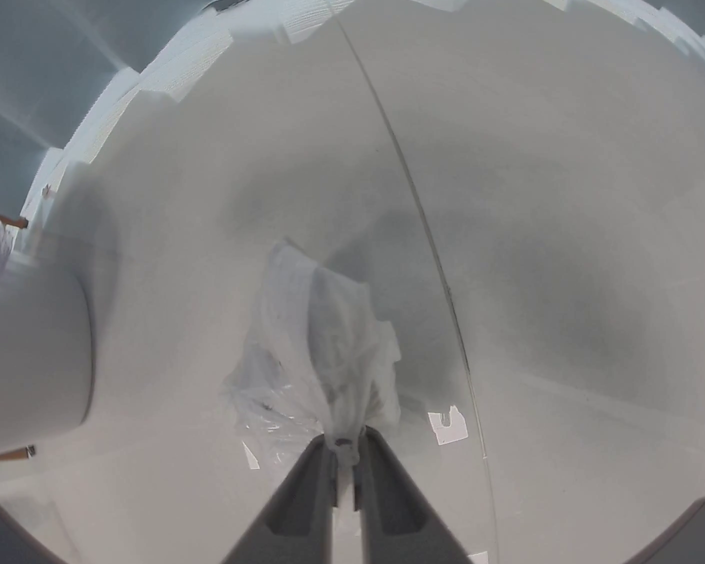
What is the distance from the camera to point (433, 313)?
0.120 m

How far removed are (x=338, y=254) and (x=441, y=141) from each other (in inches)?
3.56

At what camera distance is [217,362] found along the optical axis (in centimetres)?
13.4

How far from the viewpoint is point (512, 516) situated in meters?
0.088

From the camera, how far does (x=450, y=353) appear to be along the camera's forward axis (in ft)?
0.374

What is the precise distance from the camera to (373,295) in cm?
12.7

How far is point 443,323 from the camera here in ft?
0.386

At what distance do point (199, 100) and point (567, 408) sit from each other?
349 mm

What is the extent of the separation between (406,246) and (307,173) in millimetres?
75

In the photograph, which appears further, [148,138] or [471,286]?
[148,138]

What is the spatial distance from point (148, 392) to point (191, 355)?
0.168 feet

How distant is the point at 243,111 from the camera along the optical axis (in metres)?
0.174

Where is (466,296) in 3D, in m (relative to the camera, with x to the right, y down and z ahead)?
(0.055, 0.006, 0.118)

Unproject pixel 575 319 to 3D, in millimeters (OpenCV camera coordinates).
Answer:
(114, 17, 106)

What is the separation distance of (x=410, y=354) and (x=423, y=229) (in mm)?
63

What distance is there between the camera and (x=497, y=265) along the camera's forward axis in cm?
11.8

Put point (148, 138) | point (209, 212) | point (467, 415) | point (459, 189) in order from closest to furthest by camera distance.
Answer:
point (467, 415), point (459, 189), point (209, 212), point (148, 138)

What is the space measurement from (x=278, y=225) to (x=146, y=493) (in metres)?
0.223

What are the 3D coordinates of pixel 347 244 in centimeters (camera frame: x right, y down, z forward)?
(-0.3, -2.0, 13.5)

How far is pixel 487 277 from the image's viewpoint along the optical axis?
0.118 metres

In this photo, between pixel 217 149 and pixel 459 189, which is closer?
pixel 459 189

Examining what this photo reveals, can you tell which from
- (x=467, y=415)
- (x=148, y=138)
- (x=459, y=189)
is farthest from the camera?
(x=148, y=138)

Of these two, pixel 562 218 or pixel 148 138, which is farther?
pixel 148 138
